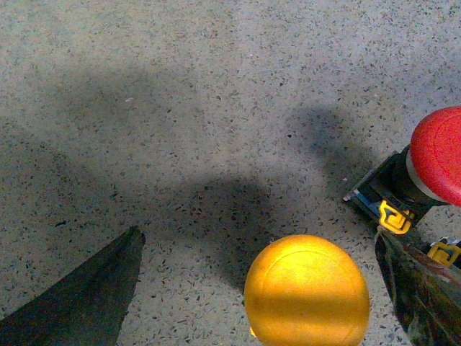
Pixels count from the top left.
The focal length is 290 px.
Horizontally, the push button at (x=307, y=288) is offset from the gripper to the right.
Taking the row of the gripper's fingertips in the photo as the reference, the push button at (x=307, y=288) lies below it.
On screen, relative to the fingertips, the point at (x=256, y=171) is higher.
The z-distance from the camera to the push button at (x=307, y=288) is 8.3 cm.
